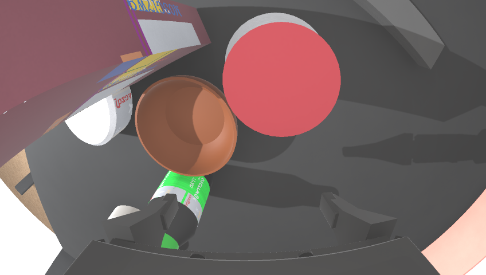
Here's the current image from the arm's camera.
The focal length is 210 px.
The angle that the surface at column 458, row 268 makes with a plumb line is 0°.
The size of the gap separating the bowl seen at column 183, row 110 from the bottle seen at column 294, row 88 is 0.02 metres.
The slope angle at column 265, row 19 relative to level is 70°.
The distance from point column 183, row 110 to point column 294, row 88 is 0.14 metres.
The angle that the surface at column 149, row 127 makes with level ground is 70°.
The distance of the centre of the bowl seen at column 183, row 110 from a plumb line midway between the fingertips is 0.06 metres.
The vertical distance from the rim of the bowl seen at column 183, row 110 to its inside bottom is 0.03 metres.
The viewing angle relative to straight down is 29°.
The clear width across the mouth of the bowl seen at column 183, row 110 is 0.08 metres.
